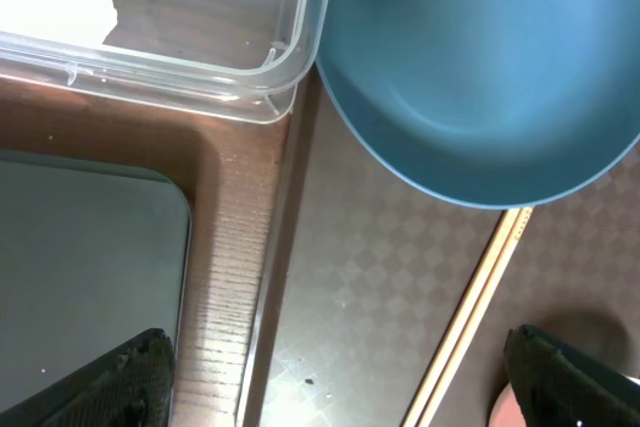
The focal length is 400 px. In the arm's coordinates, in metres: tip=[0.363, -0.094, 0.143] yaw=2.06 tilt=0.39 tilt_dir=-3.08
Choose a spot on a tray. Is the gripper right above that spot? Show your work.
Tray: at (359, 269)
Spot straight below the gripper: (294, 237)
Offset right in the image ≈ 0.041 m
Offset up in the image ≈ -0.022 m
Image right, in the arm's axes = (cos(yaw), sin(yaw)) = (cos(2.06), sin(2.06)) = (-0.470, 0.883)
Image up, in the arm's axes = (-sin(yaw), cos(yaw)) = (-0.883, -0.470)
Move = offset right × image right + offset up × image up = 0.041 × (-0.470, 0.883) + (-0.022) × (-0.883, -0.470) = (0.000, 0.047) m
Target = tip + move = (0.363, -0.094) + (0.000, 0.047) = (0.363, -0.047) m
Distance to move = √(0.000² + 0.047²) = 0.047 m
Lined up (within 0.02 m)? 0.047 ≥ 0.02, so no
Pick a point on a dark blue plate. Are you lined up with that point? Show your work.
Dark blue plate: at (505, 86)
Spot straight below the gripper: (294, 237)
Offset right in the image ≈ 0.133 m
Offset up in the image ≈ 0.095 m
Image right, in the arm's axes = (cos(yaw), sin(yaw)) = (cos(2.06), sin(2.06)) = (-0.470, 0.883)
Image up, in the arm's axes = (-sin(yaw), cos(yaw)) = (-0.883, -0.470)
Move = offset right × image right + offset up × image up = 0.133 × (-0.470, 0.883) + 0.095 × (-0.883, -0.470) = (-0.146, 0.073) m
Target = tip + move = (0.363, -0.094) + (-0.146, 0.073) = (0.217, -0.021) m
Distance to move = √((-0.146)² + 0.073²) = 0.163 m
Lined up (within 0.02 m)? 0.163 ≥ 0.02, so no
